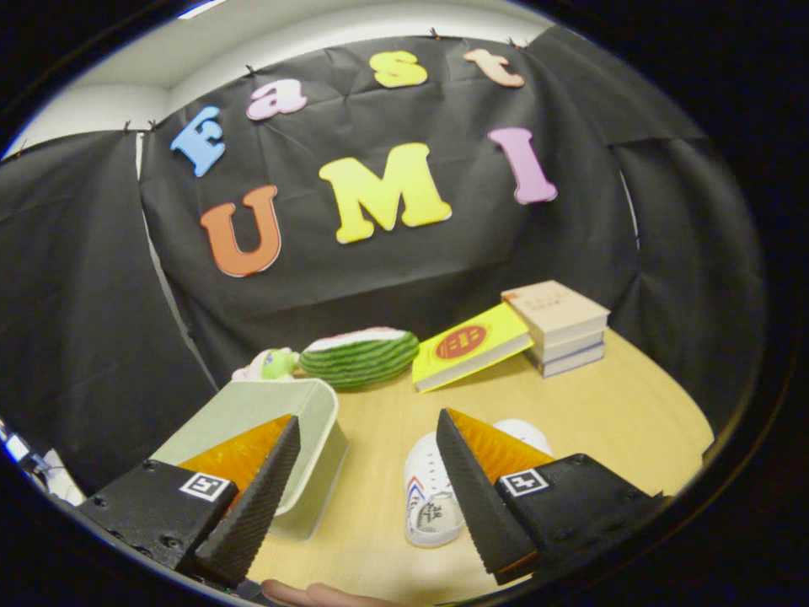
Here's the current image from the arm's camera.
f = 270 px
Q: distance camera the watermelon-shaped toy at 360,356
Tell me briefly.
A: I'd estimate 59.6 cm.
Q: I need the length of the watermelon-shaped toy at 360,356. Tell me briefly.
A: Estimated 28.7 cm.
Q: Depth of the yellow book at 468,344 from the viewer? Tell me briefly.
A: Roughly 57.0 cm.
